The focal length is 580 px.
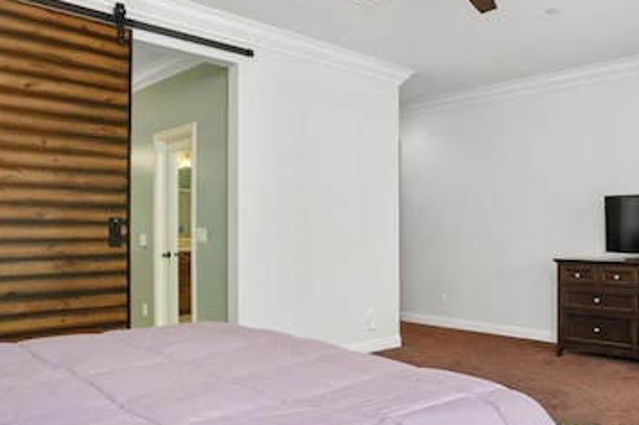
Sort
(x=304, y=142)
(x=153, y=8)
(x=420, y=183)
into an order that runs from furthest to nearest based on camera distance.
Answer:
(x=420, y=183)
(x=304, y=142)
(x=153, y=8)

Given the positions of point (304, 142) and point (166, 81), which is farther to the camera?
point (166, 81)

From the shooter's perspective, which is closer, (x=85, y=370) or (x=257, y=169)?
(x=85, y=370)

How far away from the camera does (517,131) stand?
586 centimetres

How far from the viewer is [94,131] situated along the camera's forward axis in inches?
151

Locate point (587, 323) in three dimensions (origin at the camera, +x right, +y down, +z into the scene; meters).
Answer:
(2.34, 0.97, 4.75)

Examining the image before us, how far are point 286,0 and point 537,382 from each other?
3.22 metres

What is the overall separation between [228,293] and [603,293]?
311 cm

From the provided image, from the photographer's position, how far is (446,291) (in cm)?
656

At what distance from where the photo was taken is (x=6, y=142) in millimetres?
3514

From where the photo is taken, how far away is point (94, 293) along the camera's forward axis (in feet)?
12.5

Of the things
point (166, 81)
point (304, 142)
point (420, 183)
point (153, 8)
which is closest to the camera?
point (153, 8)

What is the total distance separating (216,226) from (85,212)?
1.28 meters

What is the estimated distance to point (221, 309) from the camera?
478 cm

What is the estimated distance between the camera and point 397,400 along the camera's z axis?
4.93 ft

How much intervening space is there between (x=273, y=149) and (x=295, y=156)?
0.21 meters

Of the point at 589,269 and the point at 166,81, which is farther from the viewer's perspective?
the point at 166,81

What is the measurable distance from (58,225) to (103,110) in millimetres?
761

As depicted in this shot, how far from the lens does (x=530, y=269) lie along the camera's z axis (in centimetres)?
571

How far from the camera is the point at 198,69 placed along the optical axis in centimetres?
525

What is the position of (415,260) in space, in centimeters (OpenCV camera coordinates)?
(118, 59, 695)

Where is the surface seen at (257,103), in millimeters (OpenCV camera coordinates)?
(-450, -834, 4584)

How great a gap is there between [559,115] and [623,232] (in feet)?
4.55
